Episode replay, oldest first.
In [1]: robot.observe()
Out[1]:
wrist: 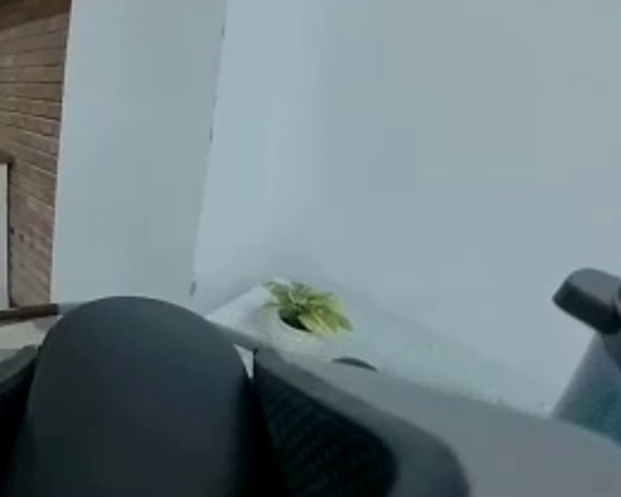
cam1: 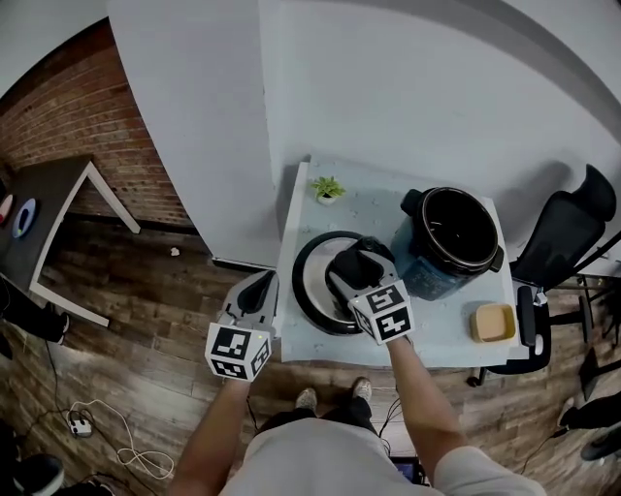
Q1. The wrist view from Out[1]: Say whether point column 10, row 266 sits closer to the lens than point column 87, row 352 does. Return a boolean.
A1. false

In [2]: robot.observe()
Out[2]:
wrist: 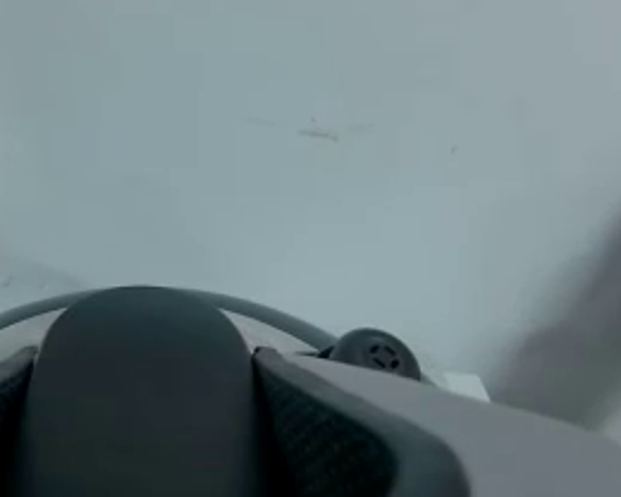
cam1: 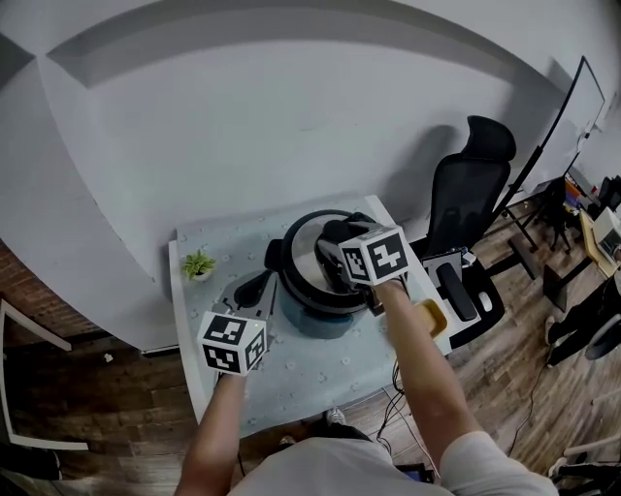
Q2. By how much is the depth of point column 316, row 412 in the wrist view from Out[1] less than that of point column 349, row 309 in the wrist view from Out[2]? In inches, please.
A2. 18.9 inches

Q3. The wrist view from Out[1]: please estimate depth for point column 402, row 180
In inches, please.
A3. approximately 22.0 inches

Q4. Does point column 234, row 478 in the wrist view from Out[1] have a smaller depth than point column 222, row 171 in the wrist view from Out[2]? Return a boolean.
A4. true

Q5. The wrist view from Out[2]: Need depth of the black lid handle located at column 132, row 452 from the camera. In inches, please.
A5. approximately 3.3 inches

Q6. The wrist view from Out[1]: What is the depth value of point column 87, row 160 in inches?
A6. approximately 21.7 inches

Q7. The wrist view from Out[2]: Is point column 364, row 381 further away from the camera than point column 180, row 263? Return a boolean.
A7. false

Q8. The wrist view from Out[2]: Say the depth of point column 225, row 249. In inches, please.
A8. approximately 20.0 inches

